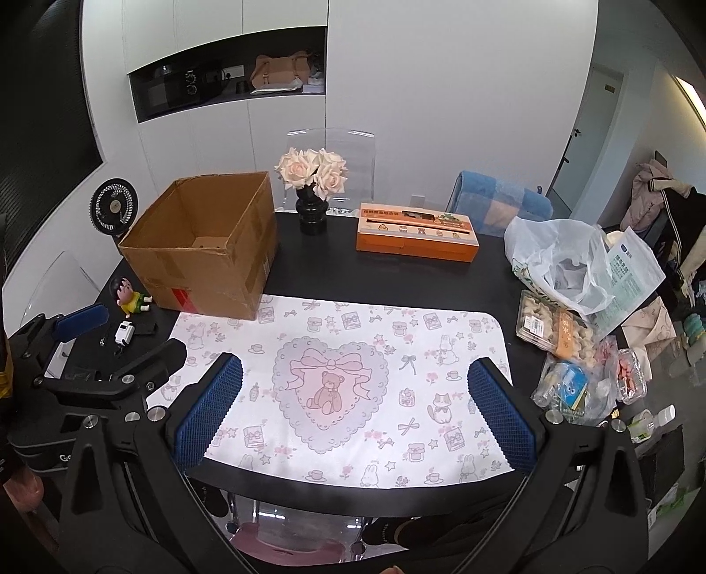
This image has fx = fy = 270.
[request] I'm trying to tell which is farther from the camera, the point at (142, 400) or the point at (287, 465).
A) the point at (142, 400) B) the point at (287, 465)
[reply] B) the point at (287, 465)
[request] Is the point at (307, 419) at a shallower depth than the point at (457, 70)?
A) Yes B) No
[reply] A) Yes
[request] Which object lies further away from the lens, the point at (532, 254) or the point at (309, 140)?
A) the point at (532, 254) B) the point at (309, 140)
[reply] B) the point at (309, 140)
[request] what depth is the point at (279, 167) at
A) 0.639 m B) 1.250 m C) 0.327 m
[reply] A) 0.639 m
[request] In three-dimensional space, how far apart are the point at (307, 419) and the point at (142, 400)?
A) 0.256 m B) 0.417 m
[reply] B) 0.417 m
